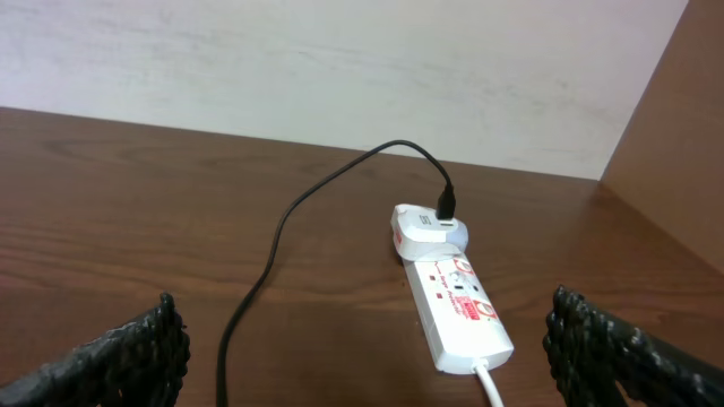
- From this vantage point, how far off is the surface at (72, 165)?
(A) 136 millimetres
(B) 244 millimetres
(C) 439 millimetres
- (C)
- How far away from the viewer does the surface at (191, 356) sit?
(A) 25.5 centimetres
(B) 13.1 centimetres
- (A)
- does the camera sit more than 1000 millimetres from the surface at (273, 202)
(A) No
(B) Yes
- (A)
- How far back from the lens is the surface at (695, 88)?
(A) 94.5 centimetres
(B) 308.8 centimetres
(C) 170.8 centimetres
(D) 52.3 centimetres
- (D)
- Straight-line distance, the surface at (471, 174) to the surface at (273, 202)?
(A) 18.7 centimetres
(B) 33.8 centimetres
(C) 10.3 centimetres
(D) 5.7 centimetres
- (B)
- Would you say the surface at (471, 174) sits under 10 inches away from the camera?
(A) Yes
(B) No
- (B)
